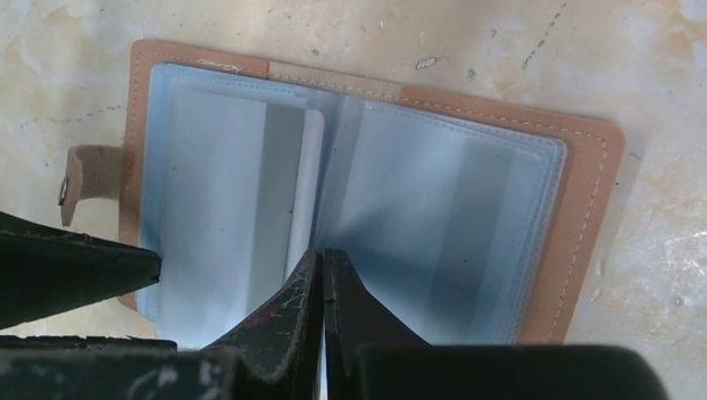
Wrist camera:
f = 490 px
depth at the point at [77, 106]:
7.6 inches
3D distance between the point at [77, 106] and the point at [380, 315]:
6.5 inches
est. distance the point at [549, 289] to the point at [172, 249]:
4.9 inches
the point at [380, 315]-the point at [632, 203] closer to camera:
The point at [380, 315]
